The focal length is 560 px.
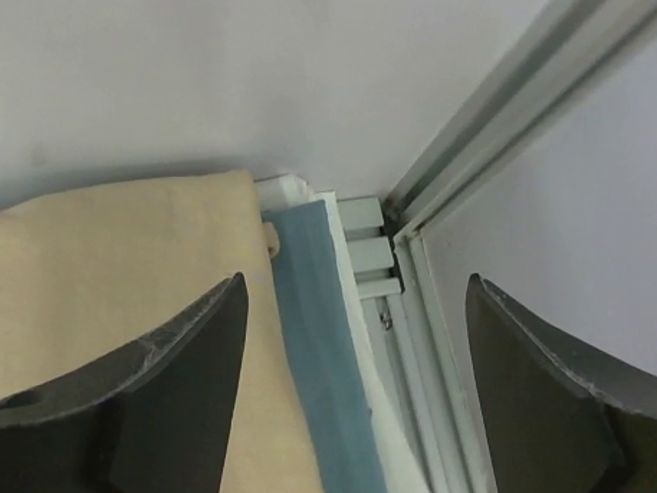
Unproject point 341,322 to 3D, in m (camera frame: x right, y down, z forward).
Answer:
(0.007, 0.039, 0.294)

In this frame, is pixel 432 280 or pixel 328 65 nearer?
pixel 328 65

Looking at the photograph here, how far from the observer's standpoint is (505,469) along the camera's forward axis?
0.371 ft

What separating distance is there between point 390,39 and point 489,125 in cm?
8.8

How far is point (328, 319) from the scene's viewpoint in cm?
29.2

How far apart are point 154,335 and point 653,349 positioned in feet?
0.67

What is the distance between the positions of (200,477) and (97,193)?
198 millimetres

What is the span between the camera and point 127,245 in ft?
0.89

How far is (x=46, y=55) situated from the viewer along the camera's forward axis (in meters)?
0.18

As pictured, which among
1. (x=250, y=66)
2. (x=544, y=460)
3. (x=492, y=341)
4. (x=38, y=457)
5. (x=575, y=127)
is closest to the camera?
(x=38, y=457)

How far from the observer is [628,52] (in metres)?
0.21

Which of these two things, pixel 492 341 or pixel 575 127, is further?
pixel 575 127

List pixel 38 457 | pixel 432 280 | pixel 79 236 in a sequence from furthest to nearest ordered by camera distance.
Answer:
pixel 432 280 > pixel 79 236 > pixel 38 457

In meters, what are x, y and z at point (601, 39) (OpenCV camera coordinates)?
(0.107, -0.081, 0.208)

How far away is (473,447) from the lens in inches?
14.28

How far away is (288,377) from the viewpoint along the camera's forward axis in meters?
0.26

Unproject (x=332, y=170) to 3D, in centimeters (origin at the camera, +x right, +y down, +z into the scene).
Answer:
(0.3, -4.6, 33.6)

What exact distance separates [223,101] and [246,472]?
0.16 m

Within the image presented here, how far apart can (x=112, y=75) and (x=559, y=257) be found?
0.701 ft

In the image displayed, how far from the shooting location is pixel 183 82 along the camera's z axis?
0.711ft

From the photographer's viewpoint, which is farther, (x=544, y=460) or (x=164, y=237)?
(x=164, y=237)

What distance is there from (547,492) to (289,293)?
0.21 m

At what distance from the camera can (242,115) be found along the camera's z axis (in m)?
0.25
